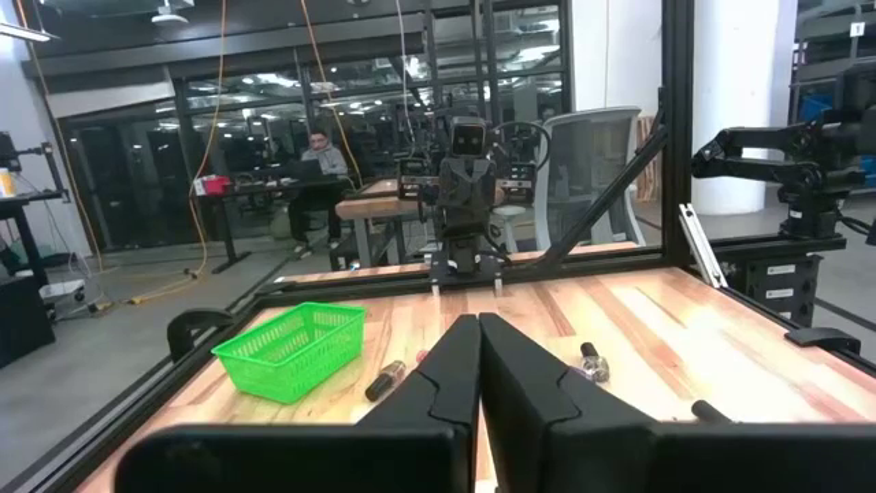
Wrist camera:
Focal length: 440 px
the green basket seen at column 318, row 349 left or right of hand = Left.
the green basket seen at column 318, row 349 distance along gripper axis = 331 mm.
